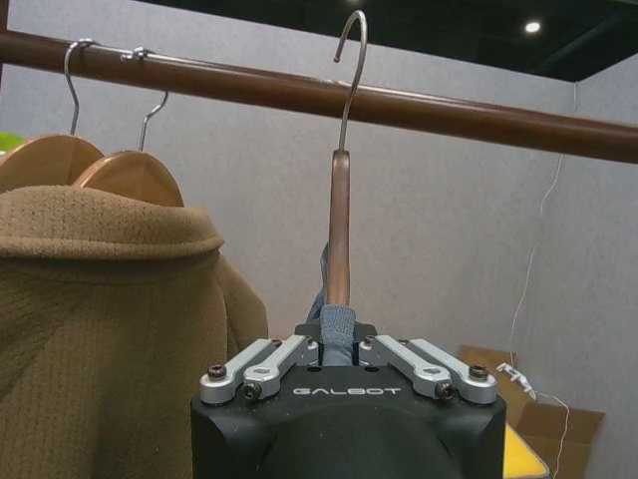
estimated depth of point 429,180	196 cm
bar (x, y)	478,112
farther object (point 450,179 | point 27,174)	point 450,179
